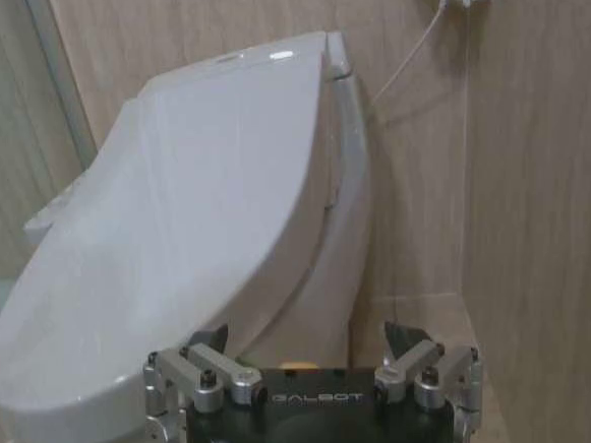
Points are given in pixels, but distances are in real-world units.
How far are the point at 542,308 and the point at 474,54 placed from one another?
0.460 meters

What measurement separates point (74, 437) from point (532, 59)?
64.6cm

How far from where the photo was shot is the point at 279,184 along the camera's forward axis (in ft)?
1.229

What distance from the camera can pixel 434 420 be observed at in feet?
0.415

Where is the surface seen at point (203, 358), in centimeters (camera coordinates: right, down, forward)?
(-4.1, 4.6, 14.6)

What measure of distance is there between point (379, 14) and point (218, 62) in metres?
0.409

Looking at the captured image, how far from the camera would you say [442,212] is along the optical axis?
2.903 ft

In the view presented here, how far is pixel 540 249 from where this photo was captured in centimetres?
47.3

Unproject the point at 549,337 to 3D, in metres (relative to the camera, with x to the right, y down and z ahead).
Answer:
(0.358, 0.123, 0.456)

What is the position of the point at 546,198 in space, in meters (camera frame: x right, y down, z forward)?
(0.347, -0.024, 0.452)

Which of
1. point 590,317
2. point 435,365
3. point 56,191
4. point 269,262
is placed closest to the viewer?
point 435,365

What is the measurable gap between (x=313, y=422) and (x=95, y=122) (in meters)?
1.121

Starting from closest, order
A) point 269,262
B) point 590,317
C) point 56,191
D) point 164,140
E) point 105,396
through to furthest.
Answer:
1. point 105,396
2. point 269,262
3. point 590,317
4. point 164,140
5. point 56,191

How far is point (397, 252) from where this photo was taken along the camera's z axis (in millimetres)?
952

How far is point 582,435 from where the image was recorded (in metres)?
0.389

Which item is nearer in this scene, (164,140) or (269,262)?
(269,262)

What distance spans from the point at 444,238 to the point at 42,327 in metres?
0.882

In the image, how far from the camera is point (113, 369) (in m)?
0.265

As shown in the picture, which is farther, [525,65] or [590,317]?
[525,65]

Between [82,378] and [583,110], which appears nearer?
[82,378]

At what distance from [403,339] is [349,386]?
0.138 feet

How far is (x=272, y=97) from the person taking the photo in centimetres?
47.4

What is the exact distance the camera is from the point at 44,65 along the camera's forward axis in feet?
3.105
